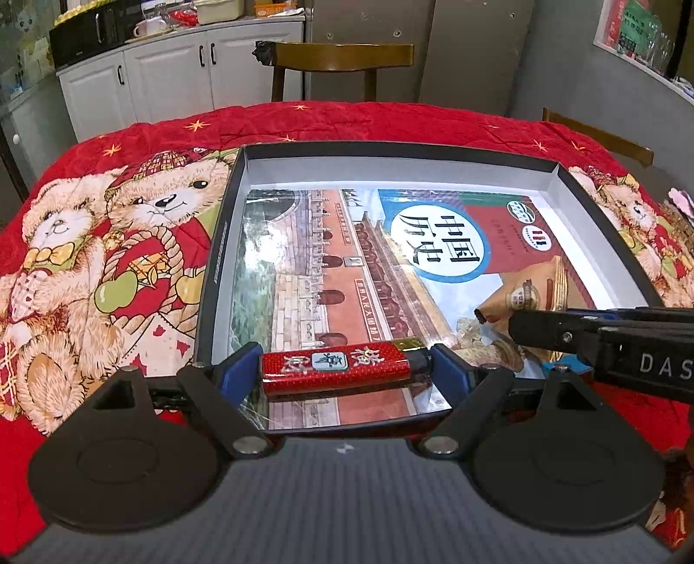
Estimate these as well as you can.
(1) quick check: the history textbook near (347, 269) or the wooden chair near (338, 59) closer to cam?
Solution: the history textbook
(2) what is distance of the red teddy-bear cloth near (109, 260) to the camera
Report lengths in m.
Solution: about 0.209 m
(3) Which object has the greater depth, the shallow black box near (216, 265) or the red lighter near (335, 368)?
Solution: the shallow black box
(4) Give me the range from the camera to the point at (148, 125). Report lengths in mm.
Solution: about 361 mm
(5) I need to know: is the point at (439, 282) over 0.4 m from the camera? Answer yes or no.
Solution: no
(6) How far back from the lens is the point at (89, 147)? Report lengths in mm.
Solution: about 327 mm
